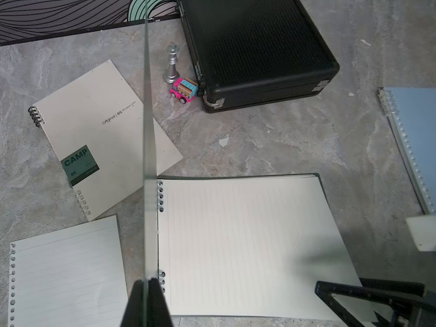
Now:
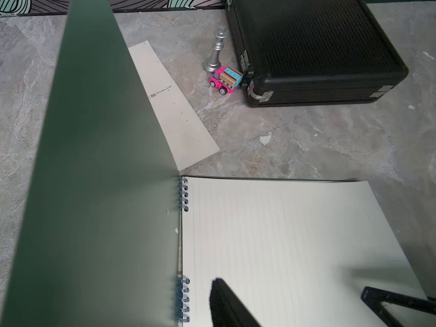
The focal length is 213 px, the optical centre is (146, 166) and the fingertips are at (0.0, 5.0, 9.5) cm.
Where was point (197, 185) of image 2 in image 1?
[166, 191]
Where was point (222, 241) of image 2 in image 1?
[192, 237]
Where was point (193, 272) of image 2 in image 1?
[168, 267]
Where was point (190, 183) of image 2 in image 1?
[163, 185]
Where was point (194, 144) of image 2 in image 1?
[159, 155]
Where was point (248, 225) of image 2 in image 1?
[212, 221]
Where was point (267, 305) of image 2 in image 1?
[232, 290]
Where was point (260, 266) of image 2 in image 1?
[225, 257]
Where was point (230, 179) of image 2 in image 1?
[194, 183]
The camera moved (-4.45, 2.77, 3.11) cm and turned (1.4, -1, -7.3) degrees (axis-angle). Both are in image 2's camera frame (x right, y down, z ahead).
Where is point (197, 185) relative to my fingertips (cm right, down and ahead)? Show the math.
In image 1: (166, 191)
Lens distortion: small
Without the rotation = (166, 191) rotated by (-1.4, 1, 7.3) degrees = (166, 199)
Disparity in x = 166 - 197 = -31 px
Pixels from centre = 166 - 146 = 20 px
Depth = (focal length × move right - pixels from centre × move ahead) / disparity = (213 × (-4.45) - 20 × 3.11) / (-31) = (-947.85 - 62.2) / (-31) = -1010.05 / (-31) = 32.6 cm
Right of the camera = (x - centre x) × depth / focal length = (197 - 146) × 32.6 / 213 = 7.8 cm
Down from the camera = (y - centre y) × depth / focal length = (185 - 166) × 32.6 / 213 = 2.9 cm
Offset = (right, down, depth) - fingertips = (7.8, 2.9, 32.6) - (0.0, 5.0, 9.5) = (7.8, -2.1, 23.1) cm
Is that point where the fingertips would close? no
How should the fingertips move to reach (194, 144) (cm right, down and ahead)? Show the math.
In image 1: (159, 155)
Lens distortion: small
Without the rotation = (159, 155) rotated by (-1.4, 1, 7.3) degrees = (164, 162)
Disparity in x = 164 - 194 = -30 px
Pixels from centre = 164 - 146 = 18 px
Depth = (focal length × move right - pixels from centre × move ahead) / disparity = (213 × (-4.45) - 18 × 3.11) / (-30) = (-947.85 - 55.98) / (-30) = -1003.83 / (-30) = 33.5 cm
Right of the camera ≈ 7.6 cm
Down from the camera ≈ -3.2 cm
Offset = (right, down, depth) - fingertips = (7.6, -3.2, 33.5) - (0.0, 5.0, 9.5) = (7.6, -8.2, 24.0) cm
Is that point where the fingertips would close? no
